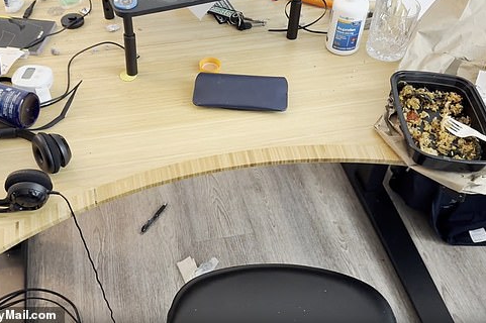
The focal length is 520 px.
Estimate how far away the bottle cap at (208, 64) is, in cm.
108.4
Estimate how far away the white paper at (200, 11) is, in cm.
113.1
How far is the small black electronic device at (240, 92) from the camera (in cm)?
100.7
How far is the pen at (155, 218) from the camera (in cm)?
168.8
